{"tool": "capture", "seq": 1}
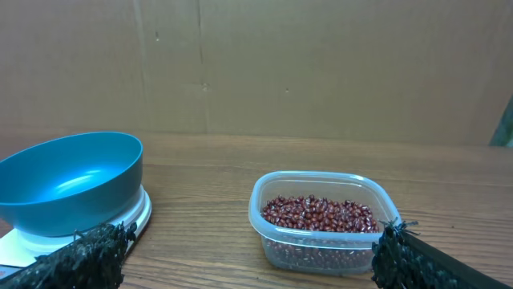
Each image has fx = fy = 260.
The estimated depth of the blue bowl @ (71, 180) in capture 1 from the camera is 37.5 cm.
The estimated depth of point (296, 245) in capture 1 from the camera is 25.0 cm.
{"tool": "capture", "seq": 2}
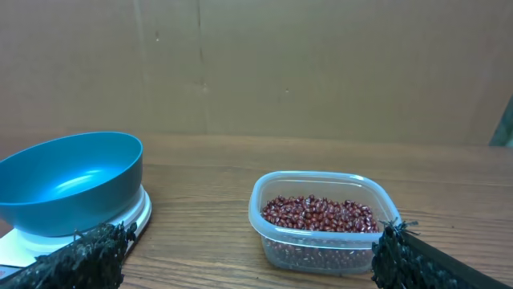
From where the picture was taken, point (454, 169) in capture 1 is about 49.5 cm away.
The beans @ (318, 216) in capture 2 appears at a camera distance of 30.9 cm.
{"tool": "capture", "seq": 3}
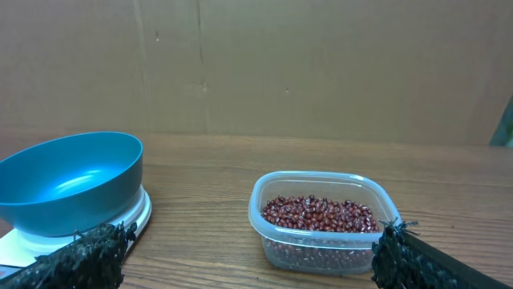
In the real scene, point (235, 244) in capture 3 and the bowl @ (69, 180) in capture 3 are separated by 25.9 cm, point to point.
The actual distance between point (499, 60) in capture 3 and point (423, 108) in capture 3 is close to 15.3 cm.
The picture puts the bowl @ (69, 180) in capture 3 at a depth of 37.4 cm.
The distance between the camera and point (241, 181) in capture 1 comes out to 45.8 cm.
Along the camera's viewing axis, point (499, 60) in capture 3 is 51.4 cm out.
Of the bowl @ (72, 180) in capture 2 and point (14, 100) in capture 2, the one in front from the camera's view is the bowl @ (72, 180) in capture 2.
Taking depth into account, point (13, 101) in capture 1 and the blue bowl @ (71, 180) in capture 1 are 49.8 cm apart.
